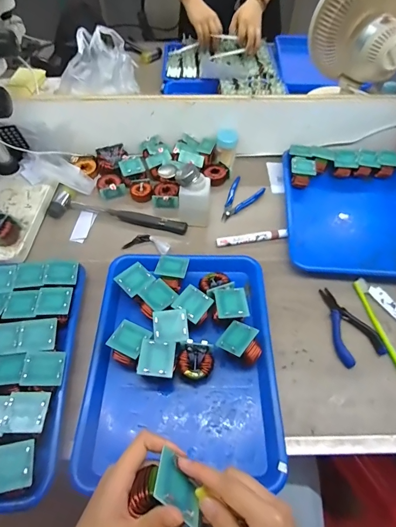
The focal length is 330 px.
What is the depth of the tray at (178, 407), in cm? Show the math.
Edge pixels: (217, 255), (219, 469)
True span parallel to the image plane ≈ 29.4 cm
Span in pixels = √((219 - 217)² + (469 - 255)²) = 214 px
Depth = focal length · true span / span in pixels = 330 · 29.4 / 214 = 45.3 cm
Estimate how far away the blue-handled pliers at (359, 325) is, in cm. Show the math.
Edge pixels: (320, 289), (352, 368)
True span parallel to the image plane ≈ 13.1 cm
Span in pixels = √((352 - 320)² + (368 - 289)²) = 85 px
Depth = focal length · true span / span in pixels = 330 · 13.1 / 85 = 50.9 cm
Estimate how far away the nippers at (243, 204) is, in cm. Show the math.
Edge pixels: (240, 177), (221, 219)
True span parallel to the image plane ≈ 9.1 cm
Span in pixels = √((240 - 221)² + (219 - 177)²) = 46 px
Depth = focal length · true span / span in pixels = 330 · 9.1 / 46 = 65.3 cm
